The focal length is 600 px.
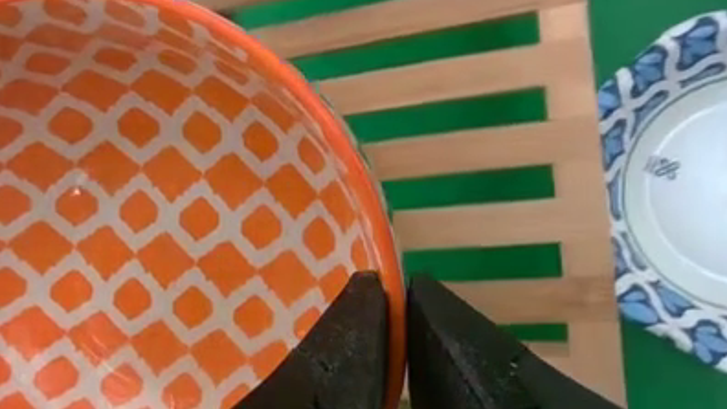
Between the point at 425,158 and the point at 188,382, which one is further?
the point at 425,158

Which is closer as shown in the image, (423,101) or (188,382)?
(188,382)

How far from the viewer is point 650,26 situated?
350 mm

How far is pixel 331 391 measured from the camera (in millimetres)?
64

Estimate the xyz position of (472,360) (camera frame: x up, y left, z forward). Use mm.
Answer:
(-19, -13, 72)

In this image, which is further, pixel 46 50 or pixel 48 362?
pixel 48 362

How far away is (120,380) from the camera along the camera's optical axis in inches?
5.91

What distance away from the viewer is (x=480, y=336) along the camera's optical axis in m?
0.079

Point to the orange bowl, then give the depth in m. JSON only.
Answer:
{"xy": [87, 233], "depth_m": 0.152}

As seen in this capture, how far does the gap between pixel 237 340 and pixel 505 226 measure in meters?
0.107

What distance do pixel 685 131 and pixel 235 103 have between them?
0.969ft

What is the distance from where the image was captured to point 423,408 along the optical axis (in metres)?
0.085

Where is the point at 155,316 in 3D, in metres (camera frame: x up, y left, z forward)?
(-0.029, 0.054, 0.153)

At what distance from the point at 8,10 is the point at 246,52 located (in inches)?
1.94

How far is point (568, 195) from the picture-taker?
20.5 centimetres

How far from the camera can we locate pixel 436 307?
0.294 feet

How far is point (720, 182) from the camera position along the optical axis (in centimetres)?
33.5

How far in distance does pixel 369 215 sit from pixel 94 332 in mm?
94
